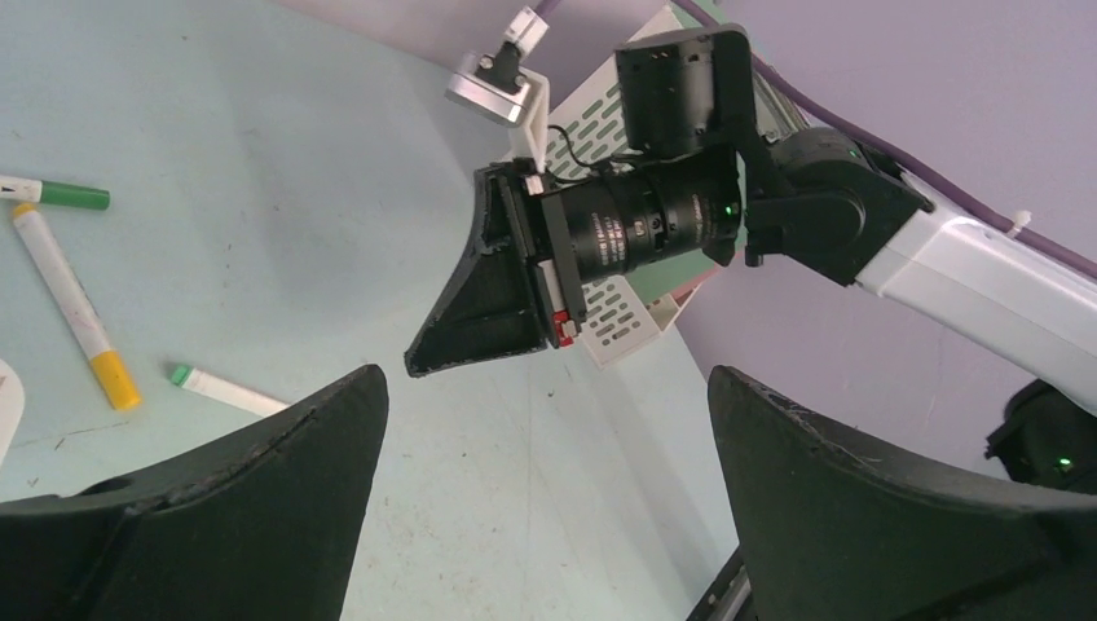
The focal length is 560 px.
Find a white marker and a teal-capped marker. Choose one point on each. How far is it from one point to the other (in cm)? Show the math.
White marker: pixel (32, 227), depth ≈ 29.2 cm
Teal-capped marker: pixel (29, 190), depth ≈ 29.9 cm
Offset in the image plane ≈ 2.3 cm
Depth offset = 29.9 - 29.2 = 0.7 cm
Straight-line distance = sqrt(offset in the image plane^2 + depth offset^2) = sqrt(2.3^2 + 0.7^2) = 2.4 cm
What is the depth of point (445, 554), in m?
0.383
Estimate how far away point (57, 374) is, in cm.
27.5
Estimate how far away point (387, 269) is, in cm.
47.5
